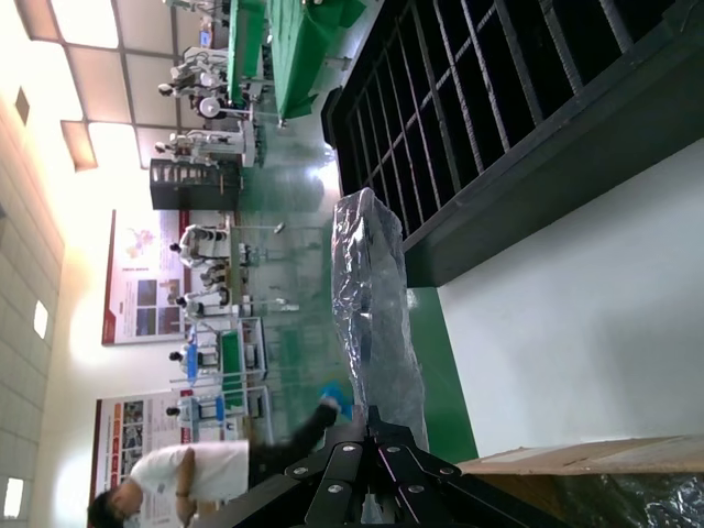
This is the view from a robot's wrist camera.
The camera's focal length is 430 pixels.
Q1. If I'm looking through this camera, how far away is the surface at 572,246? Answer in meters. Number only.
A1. 0.5

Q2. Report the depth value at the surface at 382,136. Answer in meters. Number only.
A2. 0.6

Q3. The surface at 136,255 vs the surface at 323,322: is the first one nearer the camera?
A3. no

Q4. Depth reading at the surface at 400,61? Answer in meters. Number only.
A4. 0.6

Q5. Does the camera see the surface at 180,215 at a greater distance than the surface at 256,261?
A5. yes

